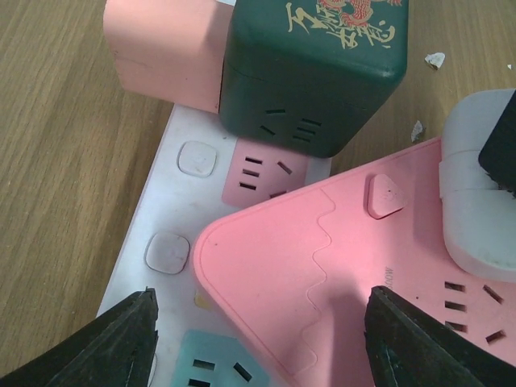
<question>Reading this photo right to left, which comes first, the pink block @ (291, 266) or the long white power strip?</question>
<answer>the pink block</answer>
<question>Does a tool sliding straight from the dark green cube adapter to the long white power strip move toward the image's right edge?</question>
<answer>no</answer>
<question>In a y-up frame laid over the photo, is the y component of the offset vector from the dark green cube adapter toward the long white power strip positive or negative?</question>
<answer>negative</answer>
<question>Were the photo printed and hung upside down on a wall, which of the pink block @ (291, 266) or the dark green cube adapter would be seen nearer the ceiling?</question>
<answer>the pink block</answer>
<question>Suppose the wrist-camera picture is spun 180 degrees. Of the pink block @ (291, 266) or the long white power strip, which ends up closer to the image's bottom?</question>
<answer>the long white power strip</answer>
